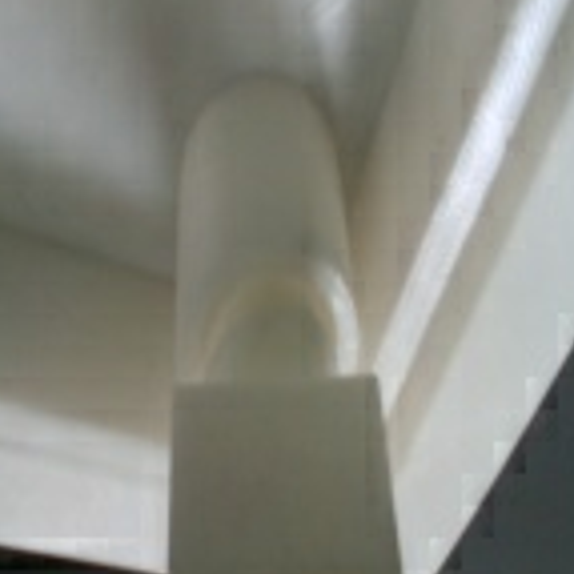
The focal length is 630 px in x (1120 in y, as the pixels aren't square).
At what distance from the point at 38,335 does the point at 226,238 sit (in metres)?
0.043

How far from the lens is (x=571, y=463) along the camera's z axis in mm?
186

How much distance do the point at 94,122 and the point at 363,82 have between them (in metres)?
0.051

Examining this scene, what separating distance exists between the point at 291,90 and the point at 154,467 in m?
0.049

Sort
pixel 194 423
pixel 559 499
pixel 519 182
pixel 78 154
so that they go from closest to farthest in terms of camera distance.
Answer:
1. pixel 194 423
2. pixel 519 182
3. pixel 78 154
4. pixel 559 499

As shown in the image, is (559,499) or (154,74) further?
(559,499)

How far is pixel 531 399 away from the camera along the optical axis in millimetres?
124

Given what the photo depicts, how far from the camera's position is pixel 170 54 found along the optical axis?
0.116m

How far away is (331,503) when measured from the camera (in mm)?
77

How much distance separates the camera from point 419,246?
0.355 feet

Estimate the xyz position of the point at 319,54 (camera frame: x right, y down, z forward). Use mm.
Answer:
(6, -24, 119)

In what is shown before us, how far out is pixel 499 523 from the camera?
196 millimetres

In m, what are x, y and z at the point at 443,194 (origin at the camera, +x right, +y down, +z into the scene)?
(0.025, -0.008, 0.104)

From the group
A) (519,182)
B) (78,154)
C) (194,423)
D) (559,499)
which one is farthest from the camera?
(559,499)

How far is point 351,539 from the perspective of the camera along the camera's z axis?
0.076 metres

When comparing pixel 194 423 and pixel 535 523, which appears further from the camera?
pixel 535 523

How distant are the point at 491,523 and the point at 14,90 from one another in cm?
15.1

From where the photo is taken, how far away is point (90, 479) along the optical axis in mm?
124

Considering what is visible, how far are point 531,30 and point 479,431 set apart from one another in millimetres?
50

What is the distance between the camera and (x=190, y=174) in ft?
0.388

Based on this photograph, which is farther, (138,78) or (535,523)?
(535,523)

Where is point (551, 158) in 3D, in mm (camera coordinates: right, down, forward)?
(40, -11, 100)
